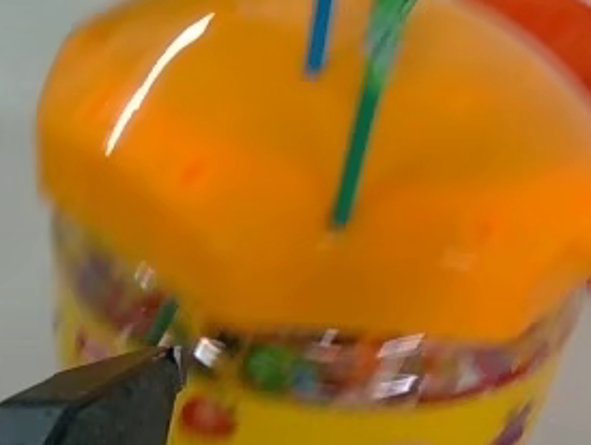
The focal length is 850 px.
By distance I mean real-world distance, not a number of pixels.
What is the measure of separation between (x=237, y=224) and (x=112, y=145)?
0.030 m

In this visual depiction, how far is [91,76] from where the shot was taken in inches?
7.00

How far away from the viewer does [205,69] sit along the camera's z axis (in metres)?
0.172

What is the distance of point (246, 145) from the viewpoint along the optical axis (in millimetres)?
159

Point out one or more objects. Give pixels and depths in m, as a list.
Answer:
- jar (321,299): 0.155 m

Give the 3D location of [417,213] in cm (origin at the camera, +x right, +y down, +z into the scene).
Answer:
(2.3, -0.2, 15.7)

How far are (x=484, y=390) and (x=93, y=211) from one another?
0.286ft

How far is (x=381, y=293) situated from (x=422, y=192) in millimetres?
20

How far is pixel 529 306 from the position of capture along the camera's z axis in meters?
0.167

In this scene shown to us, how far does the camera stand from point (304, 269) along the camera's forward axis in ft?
0.501

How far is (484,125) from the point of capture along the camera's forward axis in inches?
6.75

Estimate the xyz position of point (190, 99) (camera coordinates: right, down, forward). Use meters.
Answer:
(-0.019, -0.022, 0.167)

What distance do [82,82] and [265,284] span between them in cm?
5.7

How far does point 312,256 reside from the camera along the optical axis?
153 mm

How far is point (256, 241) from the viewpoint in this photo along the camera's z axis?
152 millimetres
